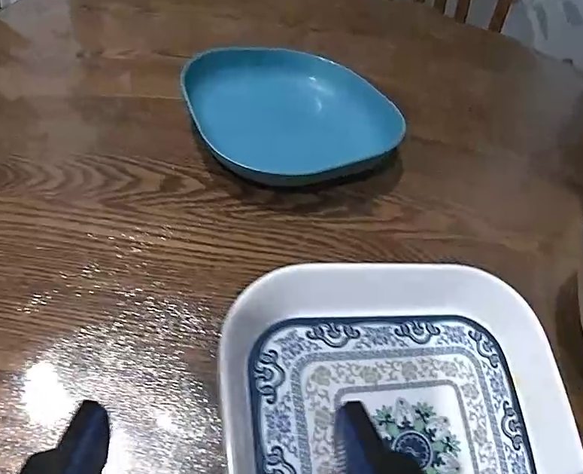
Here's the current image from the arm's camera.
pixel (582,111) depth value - 17.7 in.
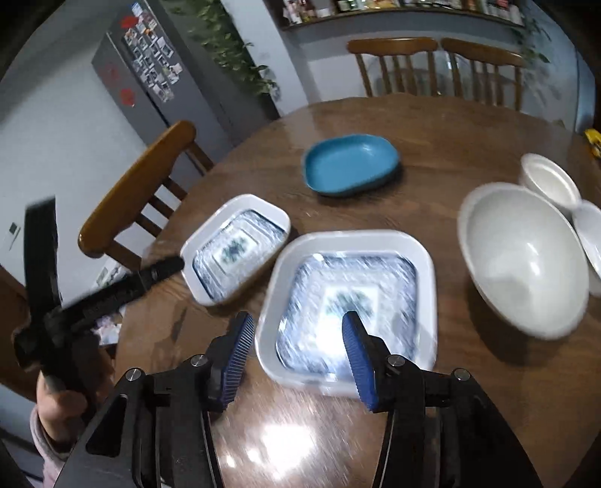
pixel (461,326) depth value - 5.6 in.
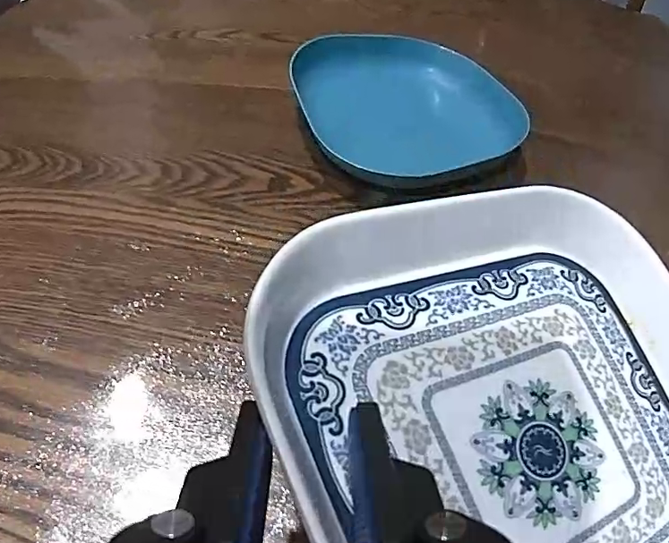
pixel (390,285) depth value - 6.2 in.
